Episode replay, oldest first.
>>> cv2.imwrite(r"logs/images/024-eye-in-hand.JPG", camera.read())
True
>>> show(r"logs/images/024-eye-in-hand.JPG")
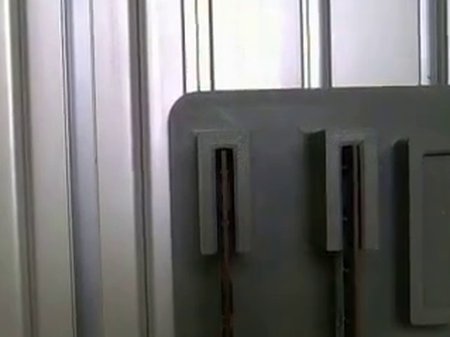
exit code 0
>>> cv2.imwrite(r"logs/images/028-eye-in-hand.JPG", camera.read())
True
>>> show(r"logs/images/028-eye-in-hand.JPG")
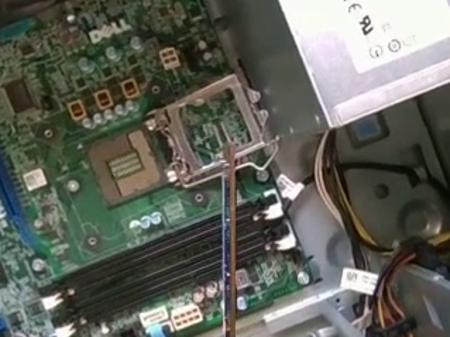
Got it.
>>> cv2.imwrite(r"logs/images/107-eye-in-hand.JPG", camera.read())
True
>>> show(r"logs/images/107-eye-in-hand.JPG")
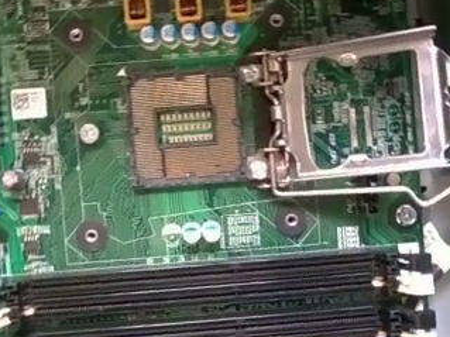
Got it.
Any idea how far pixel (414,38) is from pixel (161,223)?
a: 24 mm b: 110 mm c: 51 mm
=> b
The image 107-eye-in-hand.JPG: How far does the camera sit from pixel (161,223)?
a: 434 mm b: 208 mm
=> b
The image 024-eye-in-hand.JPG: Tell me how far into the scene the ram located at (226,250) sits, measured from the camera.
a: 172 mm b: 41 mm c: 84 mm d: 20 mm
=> a
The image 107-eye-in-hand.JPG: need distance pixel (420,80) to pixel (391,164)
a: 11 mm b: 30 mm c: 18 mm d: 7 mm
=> b
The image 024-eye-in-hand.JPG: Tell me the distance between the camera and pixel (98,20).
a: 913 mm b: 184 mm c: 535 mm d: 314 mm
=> b
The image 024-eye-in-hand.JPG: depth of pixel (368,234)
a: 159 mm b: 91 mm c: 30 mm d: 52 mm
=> a
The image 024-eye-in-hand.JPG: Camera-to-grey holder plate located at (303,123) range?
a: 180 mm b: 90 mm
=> a
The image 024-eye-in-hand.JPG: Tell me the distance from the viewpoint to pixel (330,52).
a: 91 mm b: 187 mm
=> b
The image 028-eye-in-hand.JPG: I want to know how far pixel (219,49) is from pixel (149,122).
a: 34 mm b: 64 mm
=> b
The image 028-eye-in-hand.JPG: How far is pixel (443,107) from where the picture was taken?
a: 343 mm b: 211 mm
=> a
